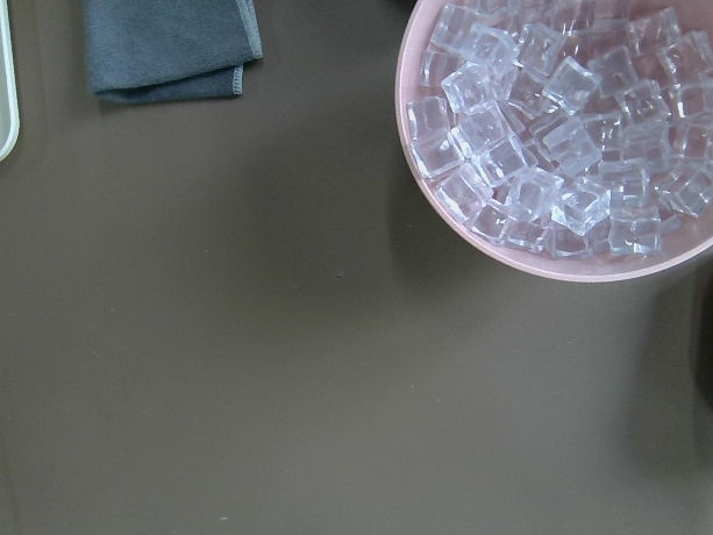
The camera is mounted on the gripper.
The camera sees the point at 311,512 at a depth of 40.3 cm.
From the lens, the point at 518,457 is about 38.2 cm away.
The vector from the point at 643,434 to the point at 311,512 has a length of 24.4 cm.
Between the point at 218,93 and the point at 706,270, the distance is 36.2 cm.
As the crow flies, the point at 535,297 to the point at 518,457 is 11.5 cm.
The image puts the point at 535,297 at a depth of 37.6 cm.
Measured from the camera, the point at 643,434 is 37.1 cm away.
